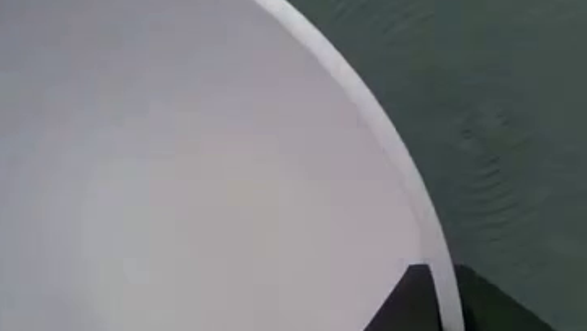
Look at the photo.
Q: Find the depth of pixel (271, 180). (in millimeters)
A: 122 mm.
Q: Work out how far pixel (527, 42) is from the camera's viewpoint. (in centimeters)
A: 20.9 cm.
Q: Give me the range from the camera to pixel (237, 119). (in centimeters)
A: 12.1 cm.
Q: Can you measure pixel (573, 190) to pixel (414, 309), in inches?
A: 5.8 in.
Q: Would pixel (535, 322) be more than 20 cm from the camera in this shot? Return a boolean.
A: False
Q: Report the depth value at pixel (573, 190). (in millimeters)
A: 194 mm.
